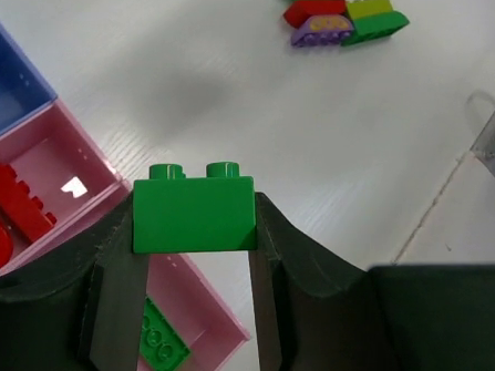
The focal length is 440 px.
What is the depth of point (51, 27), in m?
0.39
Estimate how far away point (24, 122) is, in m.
0.30
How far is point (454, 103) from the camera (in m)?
0.54
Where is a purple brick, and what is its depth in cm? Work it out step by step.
Position in the image: (321, 29)
Endpoints: (294, 32), (353, 28)
Size in the image = sqrt((353 - 294)^2 + (32 - 28)^2) = 59 px
Real size: about 6.6 cm
Depth = focal length * real size / size in the image = 440 * 6.6 / 59 = 49.2 cm
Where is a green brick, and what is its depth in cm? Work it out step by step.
Position in the image: (184, 214)
Endpoints: (133, 209), (253, 205)
Size in the image = sqrt((253 - 133)^2 + (209 - 205)^2) = 120 px
Real size: about 3.3 cm
Depth = focal length * real size / size in the image = 440 * 3.3 / 120 = 12.1 cm
